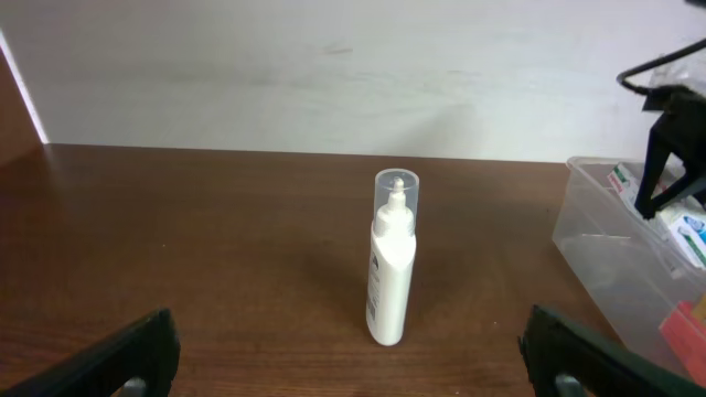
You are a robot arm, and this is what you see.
How should the gripper move sideways to get away from the container at pixel column 638, row 277: to the left or to the right? left
Looking at this wrist camera image, in which direction, left or right, would the bottle have to be shifted to sit in line with the gripper? left
